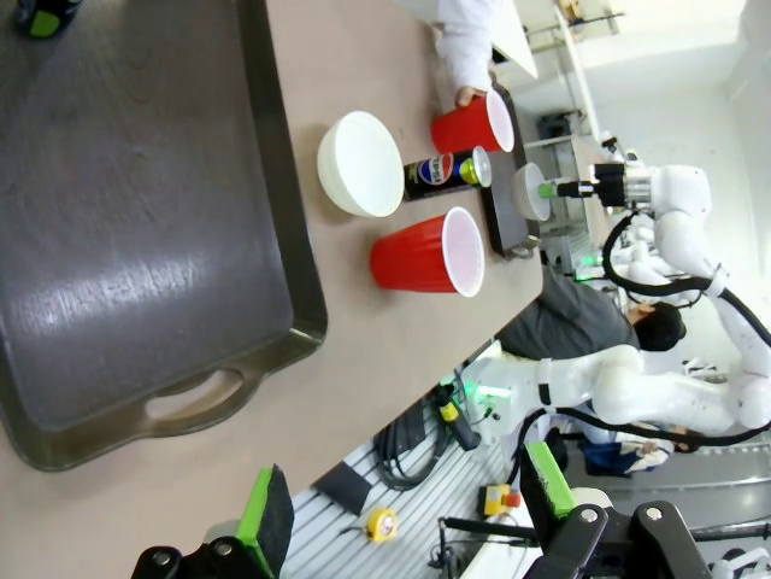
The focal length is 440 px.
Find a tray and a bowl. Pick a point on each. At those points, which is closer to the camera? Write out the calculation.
Tray: at (159, 268), depth: about 30.8 cm
Bowl: at (359, 168), depth: about 45.7 cm
Compare the depths: 30.8 < 45.7
Closer to the camera: tray
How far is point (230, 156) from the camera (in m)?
0.369
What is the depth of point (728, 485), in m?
2.629
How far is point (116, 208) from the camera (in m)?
0.276
